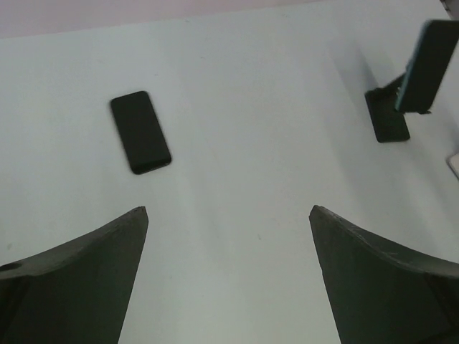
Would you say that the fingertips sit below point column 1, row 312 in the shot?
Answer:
no
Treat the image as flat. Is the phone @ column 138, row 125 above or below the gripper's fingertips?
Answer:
above
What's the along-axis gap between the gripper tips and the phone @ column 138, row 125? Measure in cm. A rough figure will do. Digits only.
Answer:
30
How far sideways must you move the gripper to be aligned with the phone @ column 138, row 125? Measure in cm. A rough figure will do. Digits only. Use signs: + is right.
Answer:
-16
